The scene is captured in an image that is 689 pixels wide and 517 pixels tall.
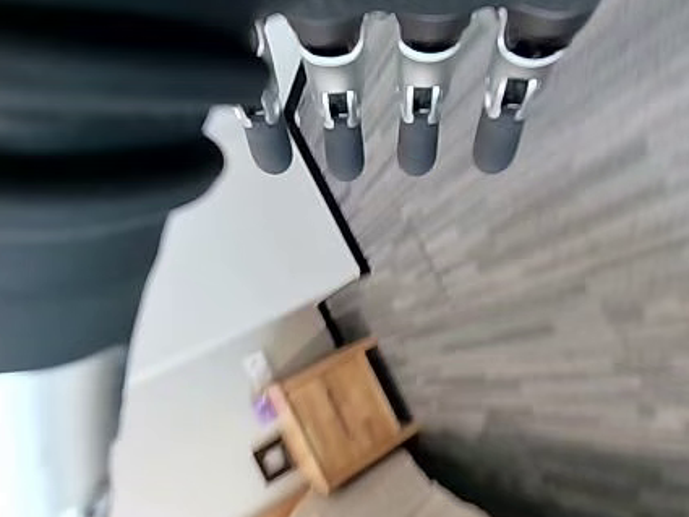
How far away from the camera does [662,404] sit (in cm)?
87.5

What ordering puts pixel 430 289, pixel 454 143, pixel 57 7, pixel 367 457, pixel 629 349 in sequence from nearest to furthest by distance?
1. pixel 57 7
2. pixel 629 349
3. pixel 454 143
4. pixel 430 289
5. pixel 367 457

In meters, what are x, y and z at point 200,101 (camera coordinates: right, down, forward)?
(-0.021, -0.023, 0.074)

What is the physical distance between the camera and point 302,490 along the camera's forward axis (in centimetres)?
181.2

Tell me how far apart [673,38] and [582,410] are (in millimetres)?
720

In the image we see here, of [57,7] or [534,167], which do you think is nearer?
[57,7]

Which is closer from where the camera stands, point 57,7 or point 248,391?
point 57,7

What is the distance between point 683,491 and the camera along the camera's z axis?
914 mm

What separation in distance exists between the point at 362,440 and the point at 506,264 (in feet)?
2.824

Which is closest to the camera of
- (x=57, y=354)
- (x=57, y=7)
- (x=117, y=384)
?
(x=57, y=7)

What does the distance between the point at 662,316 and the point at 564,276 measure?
6.87 inches

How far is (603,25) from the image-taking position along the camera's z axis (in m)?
0.699

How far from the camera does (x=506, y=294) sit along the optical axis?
1086mm

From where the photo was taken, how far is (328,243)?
5.090 feet

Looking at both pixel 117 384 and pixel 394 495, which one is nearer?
pixel 117 384

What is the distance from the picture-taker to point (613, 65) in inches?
27.98

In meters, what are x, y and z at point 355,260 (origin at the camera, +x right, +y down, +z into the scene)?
(0.035, 0.005, 1.572)

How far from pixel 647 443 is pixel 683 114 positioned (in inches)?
23.94

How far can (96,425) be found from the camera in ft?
0.395

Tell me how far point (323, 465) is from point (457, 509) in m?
0.534

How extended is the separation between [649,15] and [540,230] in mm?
393

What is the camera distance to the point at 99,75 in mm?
62

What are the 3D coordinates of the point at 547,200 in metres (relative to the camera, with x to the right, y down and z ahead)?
(0.360, -0.103, 0.902)
